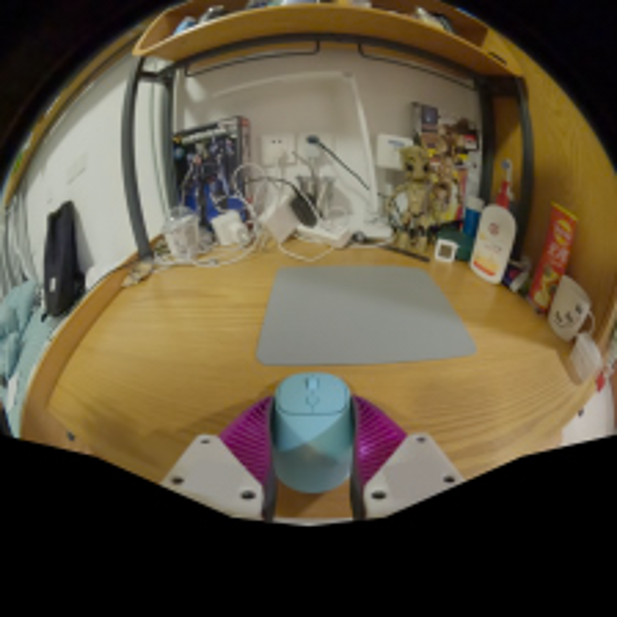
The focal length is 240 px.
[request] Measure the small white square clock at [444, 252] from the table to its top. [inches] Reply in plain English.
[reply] I'd say 1.5in.
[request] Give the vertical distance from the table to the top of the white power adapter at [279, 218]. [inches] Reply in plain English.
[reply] It reaches 3.4in.
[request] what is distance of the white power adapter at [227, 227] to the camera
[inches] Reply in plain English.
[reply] I'd estimate 19.5in.
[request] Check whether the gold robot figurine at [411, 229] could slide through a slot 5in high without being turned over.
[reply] nope
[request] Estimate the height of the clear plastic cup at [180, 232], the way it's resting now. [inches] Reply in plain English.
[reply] It stands 3.5in high.
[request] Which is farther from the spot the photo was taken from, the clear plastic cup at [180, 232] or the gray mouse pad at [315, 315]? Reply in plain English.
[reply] The clear plastic cup, it's more distant.
